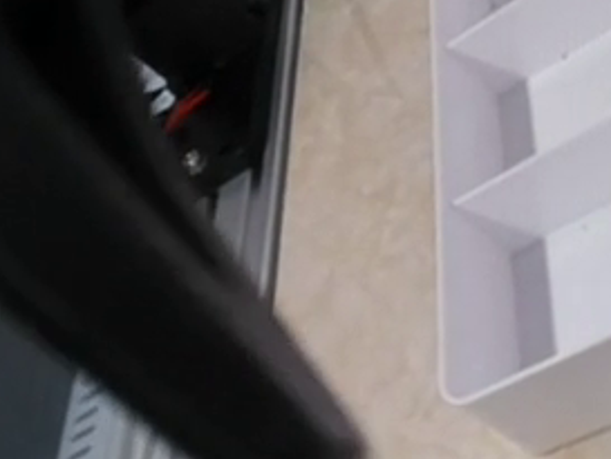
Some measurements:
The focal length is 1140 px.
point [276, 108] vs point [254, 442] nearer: Point [254, 442].
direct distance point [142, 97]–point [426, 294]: 304 millimeters.
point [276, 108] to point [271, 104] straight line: 6 millimeters.
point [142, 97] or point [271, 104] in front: Point [142, 97].
